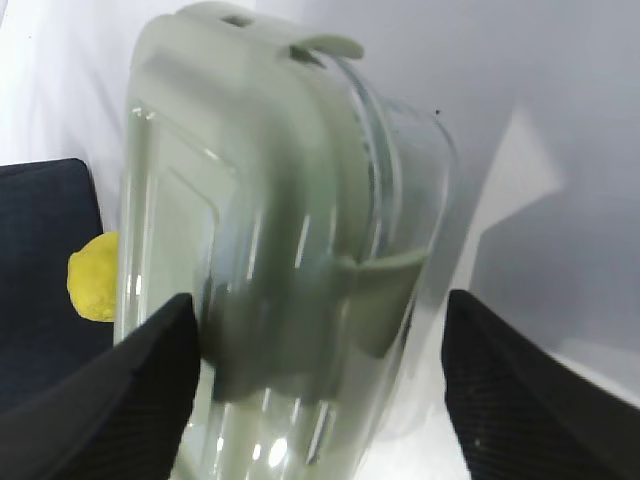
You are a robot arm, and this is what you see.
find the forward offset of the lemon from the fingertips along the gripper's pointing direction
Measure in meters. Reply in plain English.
0.133 metres in the pointing direction.
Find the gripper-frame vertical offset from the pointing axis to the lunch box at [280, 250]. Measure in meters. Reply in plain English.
0.031 metres up.
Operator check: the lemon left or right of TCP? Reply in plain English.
That's left.
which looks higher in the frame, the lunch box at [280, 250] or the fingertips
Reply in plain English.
In the frame, the lunch box at [280, 250] appears higher than the fingertips.
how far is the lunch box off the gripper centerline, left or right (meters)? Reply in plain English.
I'd say 0.007 metres left.
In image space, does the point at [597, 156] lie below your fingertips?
No.
